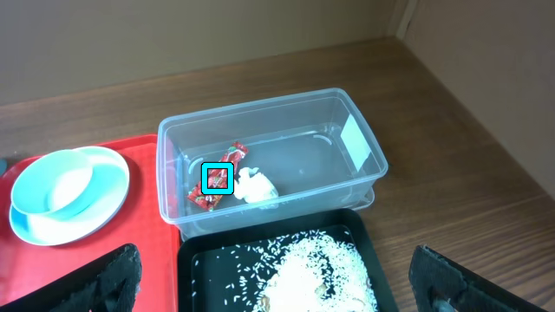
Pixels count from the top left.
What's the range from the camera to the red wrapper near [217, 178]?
Roughly 47.3cm.
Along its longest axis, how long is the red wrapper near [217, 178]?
It's about 13.0cm long.
